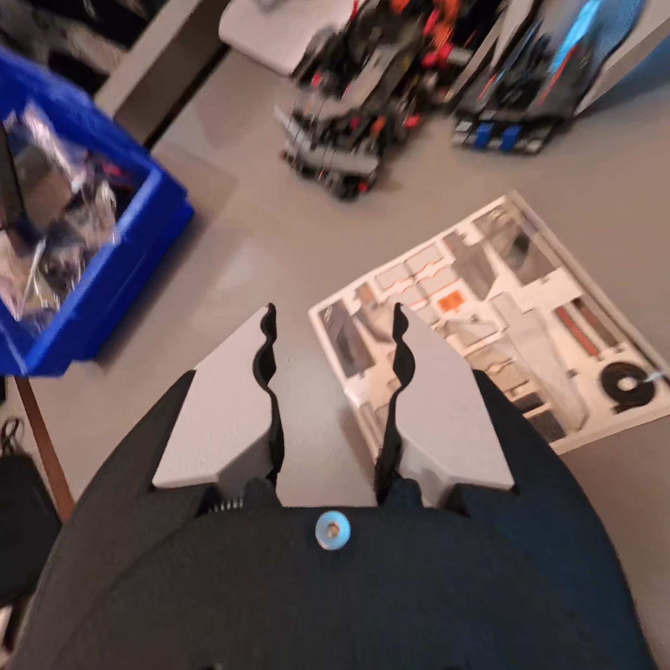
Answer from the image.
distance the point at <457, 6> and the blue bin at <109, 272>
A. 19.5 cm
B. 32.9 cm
B
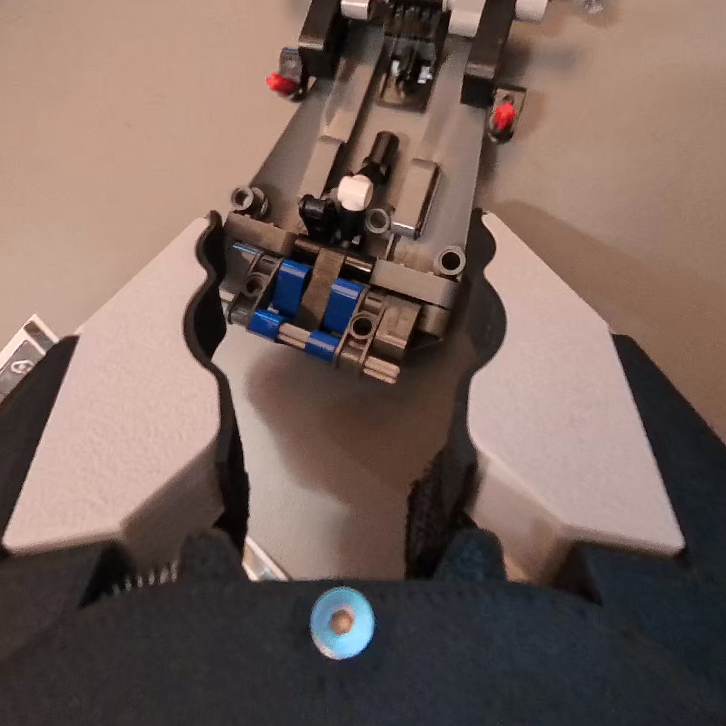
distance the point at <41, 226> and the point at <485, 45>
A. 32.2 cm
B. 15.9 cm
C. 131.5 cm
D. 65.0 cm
B
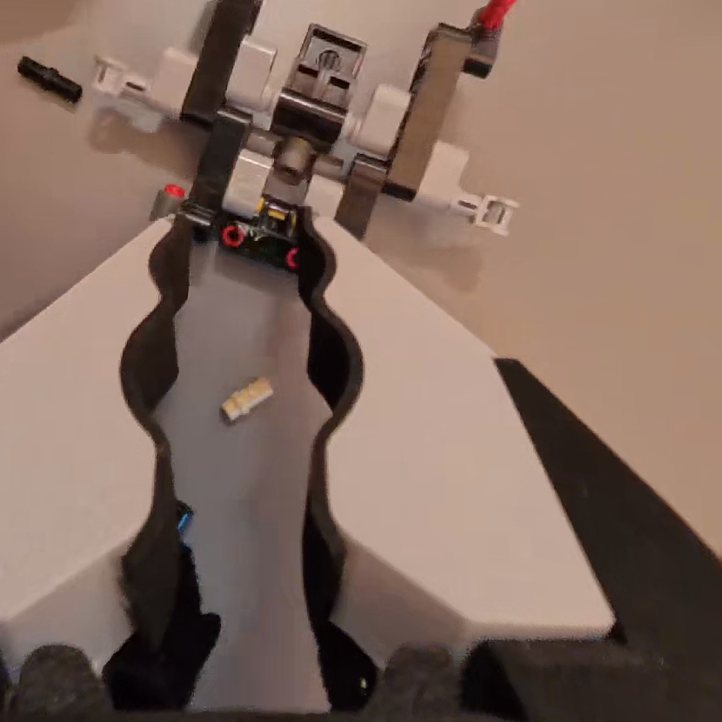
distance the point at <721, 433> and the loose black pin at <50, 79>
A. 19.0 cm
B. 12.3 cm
A
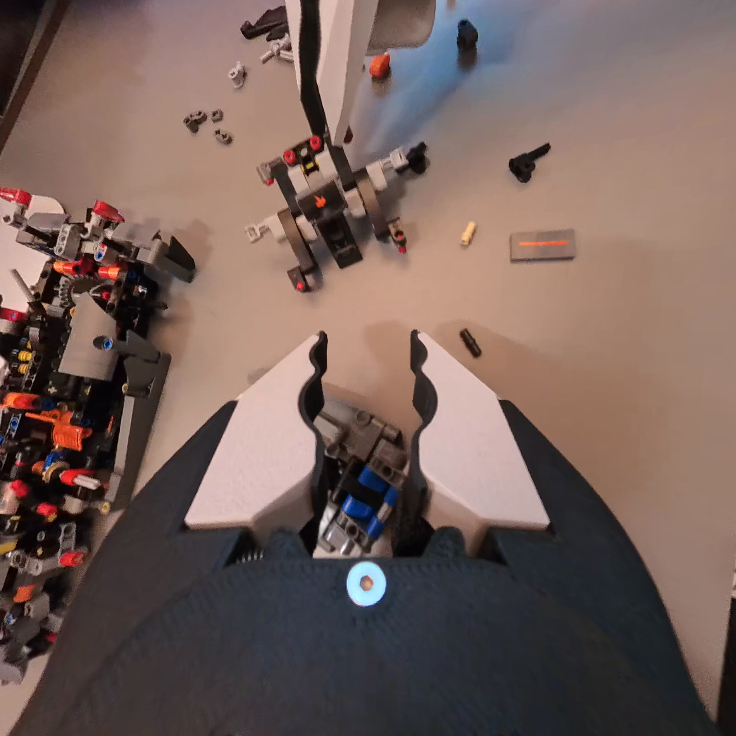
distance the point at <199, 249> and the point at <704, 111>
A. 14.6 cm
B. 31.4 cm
B
